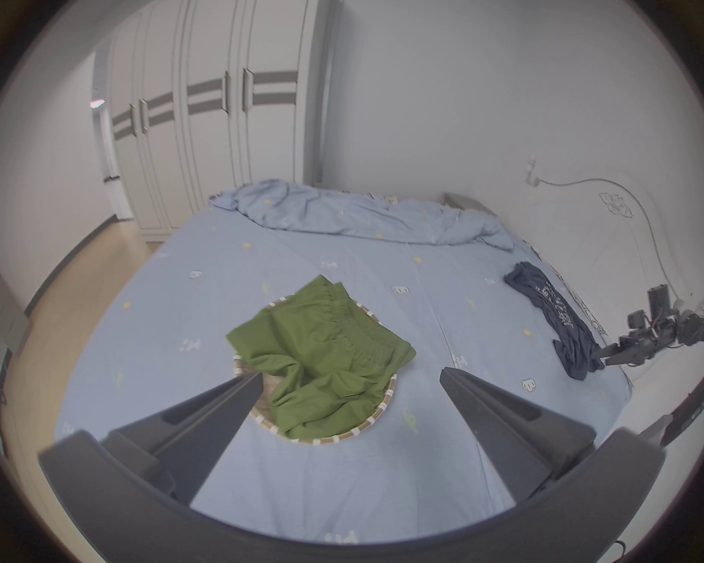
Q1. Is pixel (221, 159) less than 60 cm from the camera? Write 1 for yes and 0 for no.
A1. 0

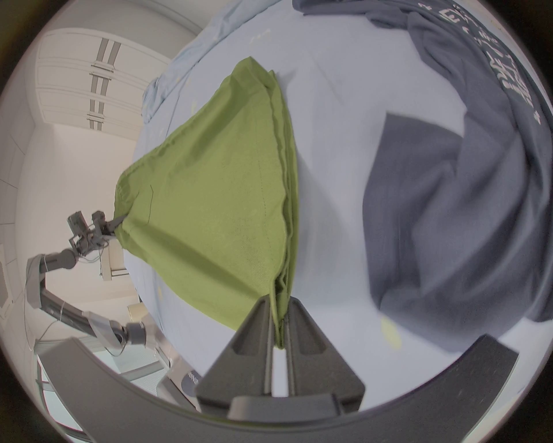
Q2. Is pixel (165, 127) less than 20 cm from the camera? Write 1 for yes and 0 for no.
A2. 0

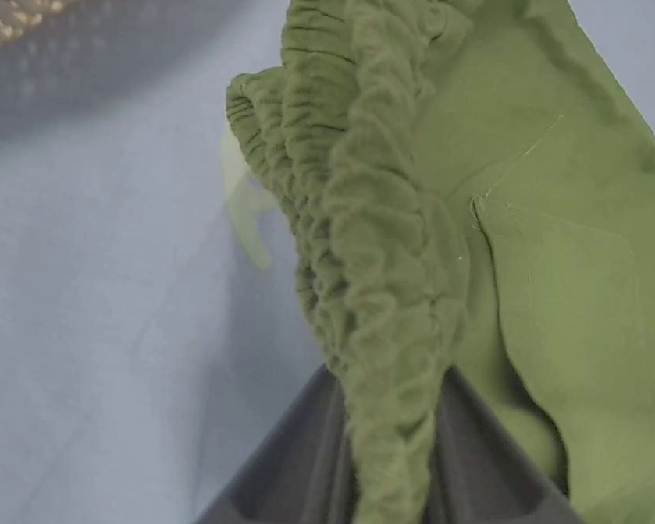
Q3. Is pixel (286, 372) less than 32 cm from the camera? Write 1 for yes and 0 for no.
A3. 1

